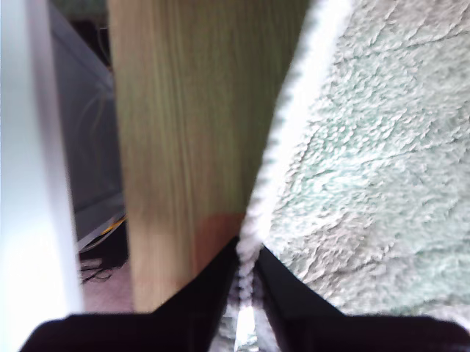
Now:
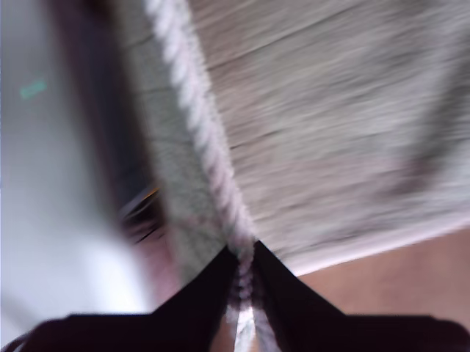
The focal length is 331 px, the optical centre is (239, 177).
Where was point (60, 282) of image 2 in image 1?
out of view
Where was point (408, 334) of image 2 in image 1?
on the gripper
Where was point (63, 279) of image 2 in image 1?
out of view
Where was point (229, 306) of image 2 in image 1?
on the gripper
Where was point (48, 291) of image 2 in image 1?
out of view
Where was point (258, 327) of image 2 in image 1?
moved
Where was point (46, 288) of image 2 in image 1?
out of view
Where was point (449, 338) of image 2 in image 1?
on the gripper
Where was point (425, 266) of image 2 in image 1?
out of view
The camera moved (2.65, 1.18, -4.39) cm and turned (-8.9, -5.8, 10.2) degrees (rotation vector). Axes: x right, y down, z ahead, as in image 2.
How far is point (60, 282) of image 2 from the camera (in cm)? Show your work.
Match in image 1: out of view, so can't triangulate
Estimated depth ≈ 20.2 cm
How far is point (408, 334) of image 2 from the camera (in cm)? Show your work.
Match in image 1: it moves with the camera, so can't triangulate
Estimated depth ≈ 5.3 cm
